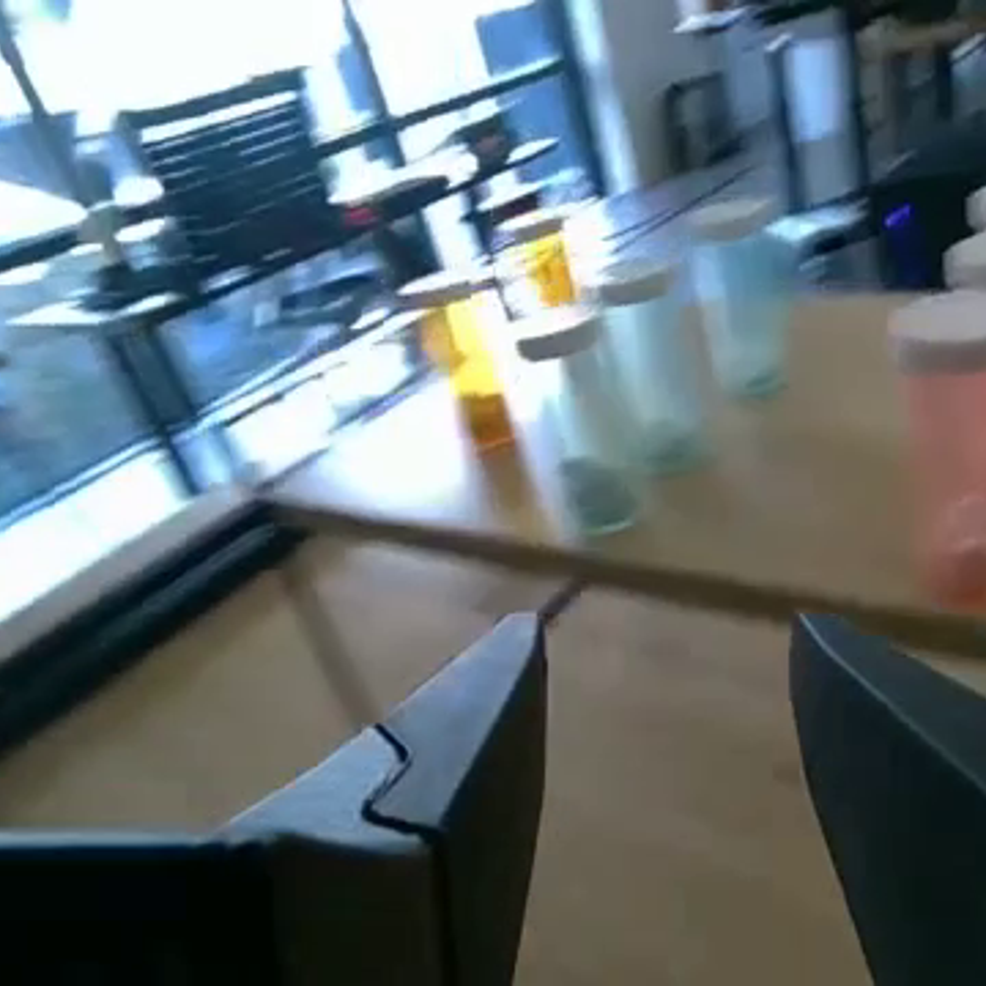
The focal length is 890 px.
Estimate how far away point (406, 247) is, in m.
3.651
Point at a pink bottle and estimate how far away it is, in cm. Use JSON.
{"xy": [968, 330], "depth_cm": 16.6}
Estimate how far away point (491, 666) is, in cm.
8.7
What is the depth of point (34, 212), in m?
3.150
